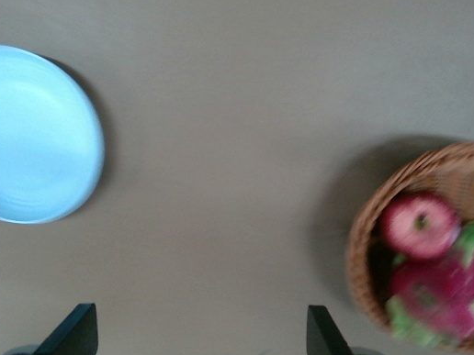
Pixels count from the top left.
- can u tell if the blue plate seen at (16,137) is left or right of gripper
- Left.
- left or right for the apple
- Right.
- How far forward must the end effector still travel before its fingertips come level with the blue plate, in inches? A rough figure will do.
- 10 in.
- how far forward must the claw go to be level with the apple
I need it in inches. A rough figure will do.
- 8 in.
